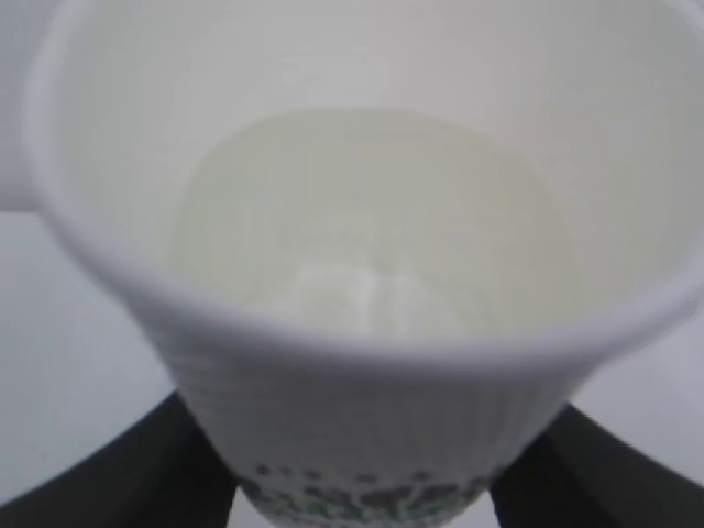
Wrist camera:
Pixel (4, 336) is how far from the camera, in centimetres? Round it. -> 24
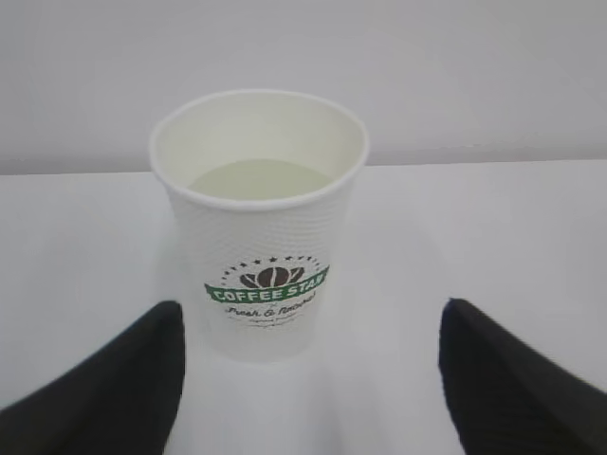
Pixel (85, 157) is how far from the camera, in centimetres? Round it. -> 38
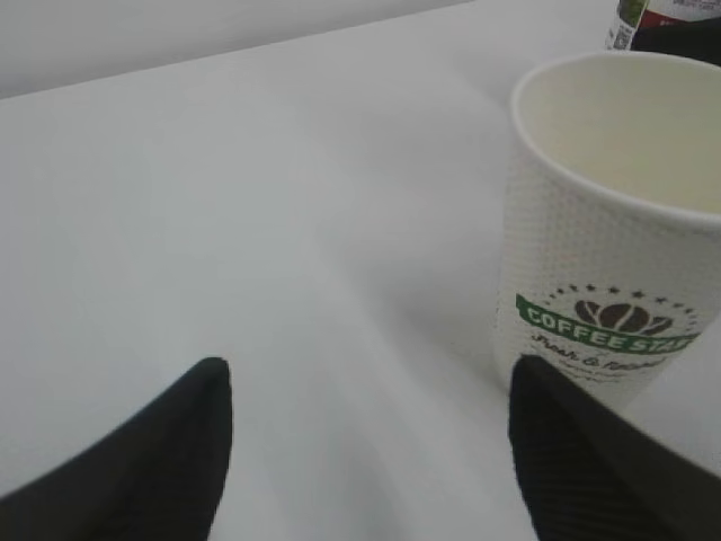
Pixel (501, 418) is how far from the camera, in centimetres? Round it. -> 21
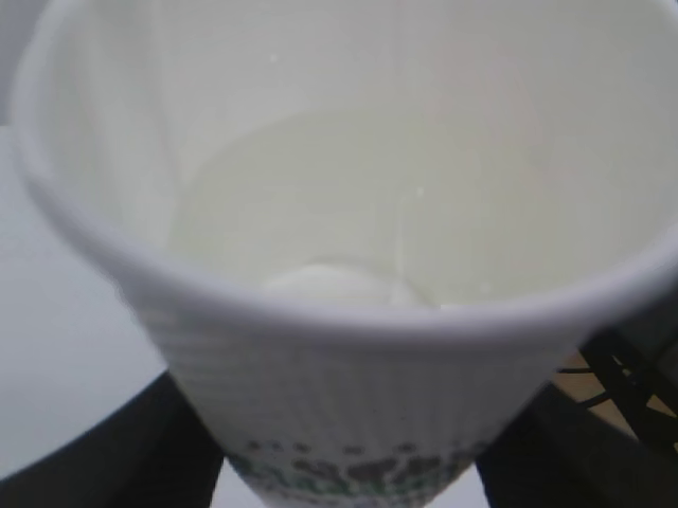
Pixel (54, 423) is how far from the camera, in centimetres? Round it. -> 34
